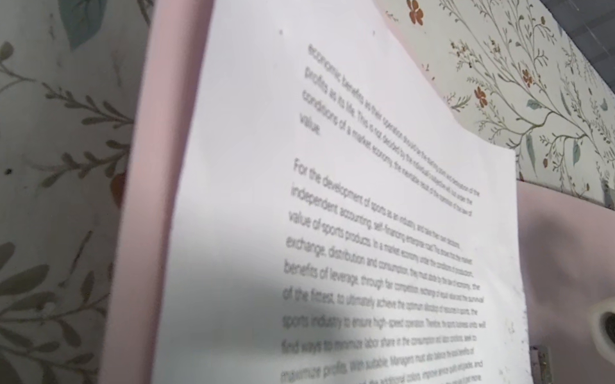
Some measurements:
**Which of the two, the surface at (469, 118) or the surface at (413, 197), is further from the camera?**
surface at (469, 118)

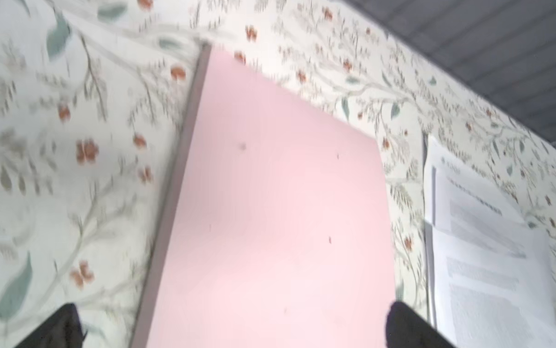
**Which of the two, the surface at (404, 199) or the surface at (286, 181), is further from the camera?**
surface at (404, 199)

